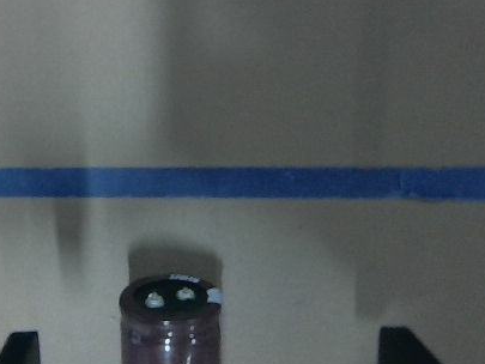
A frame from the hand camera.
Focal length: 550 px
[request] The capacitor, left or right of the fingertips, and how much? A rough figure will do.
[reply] Left by 0.01m.
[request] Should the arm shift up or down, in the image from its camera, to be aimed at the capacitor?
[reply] Up.
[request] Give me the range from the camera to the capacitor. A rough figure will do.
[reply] Approx. 0.16m.
